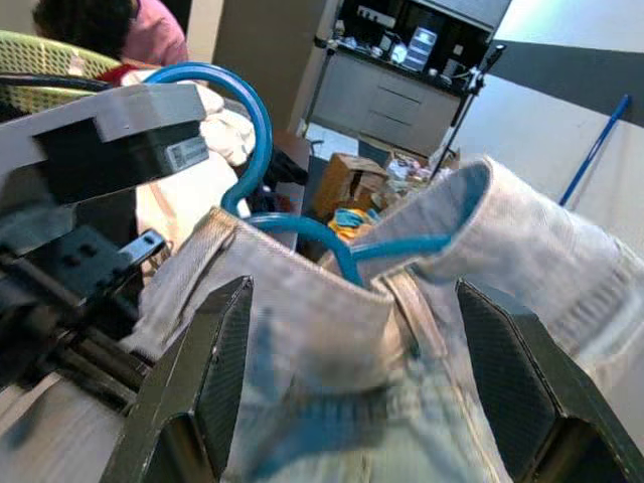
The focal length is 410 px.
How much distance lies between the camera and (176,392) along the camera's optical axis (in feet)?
0.231

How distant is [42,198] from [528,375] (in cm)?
15.1

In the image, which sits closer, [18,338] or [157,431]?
[157,431]

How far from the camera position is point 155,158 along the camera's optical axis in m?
0.123

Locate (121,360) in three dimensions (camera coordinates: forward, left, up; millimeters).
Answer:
(156, 78, -49)

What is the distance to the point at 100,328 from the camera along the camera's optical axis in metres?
0.159

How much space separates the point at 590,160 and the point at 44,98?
1304 millimetres

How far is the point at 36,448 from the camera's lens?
0.148 metres

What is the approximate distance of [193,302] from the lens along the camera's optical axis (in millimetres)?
148

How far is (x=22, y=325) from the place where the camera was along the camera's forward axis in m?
0.143

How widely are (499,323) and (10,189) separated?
145 millimetres

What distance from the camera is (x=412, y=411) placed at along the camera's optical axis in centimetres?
15.9

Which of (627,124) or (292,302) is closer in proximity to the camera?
(292,302)

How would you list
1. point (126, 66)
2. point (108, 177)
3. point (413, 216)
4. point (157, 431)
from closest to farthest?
1. point (157, 431)
2. point (108, 177)
3. point (413, 216)
4. point (126, 66)

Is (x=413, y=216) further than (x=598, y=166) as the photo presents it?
No

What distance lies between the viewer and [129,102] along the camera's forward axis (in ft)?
0.377

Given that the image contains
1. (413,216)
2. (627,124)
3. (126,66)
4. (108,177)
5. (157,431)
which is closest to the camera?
(157,431)

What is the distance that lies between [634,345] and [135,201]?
0.463 m

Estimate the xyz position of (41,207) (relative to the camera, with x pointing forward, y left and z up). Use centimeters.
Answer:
(13.9, 9.7, 0.9)

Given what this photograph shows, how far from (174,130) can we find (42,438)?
12.5cm

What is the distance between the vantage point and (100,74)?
791mm

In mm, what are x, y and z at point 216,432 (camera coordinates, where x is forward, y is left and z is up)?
(75, 20, -37)

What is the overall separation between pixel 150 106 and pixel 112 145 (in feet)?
0.054
